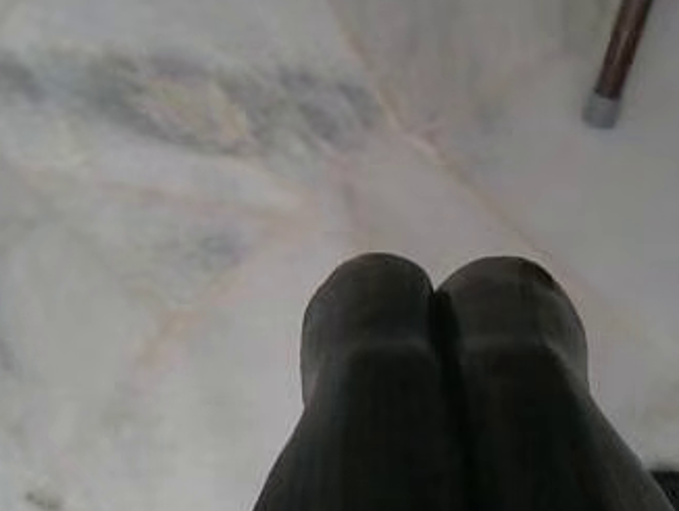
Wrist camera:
pale marble floor pixel:
[13, 182]
pixel [577, 151] distance from viewpoint:
63.8 centimeters.
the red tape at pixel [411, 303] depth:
Red tape not visible.
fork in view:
No.
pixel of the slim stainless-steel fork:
No slim stainless-steel fork visible.
